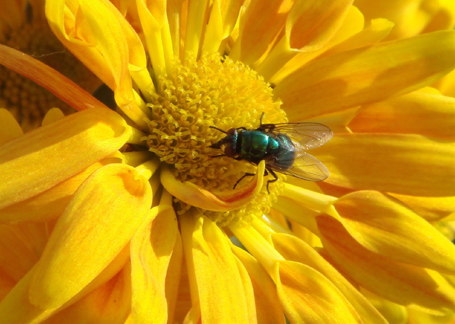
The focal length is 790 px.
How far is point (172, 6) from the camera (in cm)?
7.2
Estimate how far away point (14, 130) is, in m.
0.063
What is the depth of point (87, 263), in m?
0.055
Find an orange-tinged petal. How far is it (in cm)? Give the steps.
Position in the image: (89, 233)
Endpoints: (38, 306), (134, 172)
Size in pixels = √((134 − 38)² + (306 − 172)²) = 165 px
Actual size ≈ 1.2 cm
Distance = focal length × actual size / size in pixels = 790 × 1.2 / 165 = 5.7 cm
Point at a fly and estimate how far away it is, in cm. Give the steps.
Position in the image: (278, 148)
Endpoints: (209, 146), (328, 141)
Size in pixels = √((328 − 209)² + (146 − 141)²) = 119 px
Actual size ≈ 1.1 cm
Distance = focal length × actual size / size in pixels = 790 × 1.1 / 119 = 7.3 cm
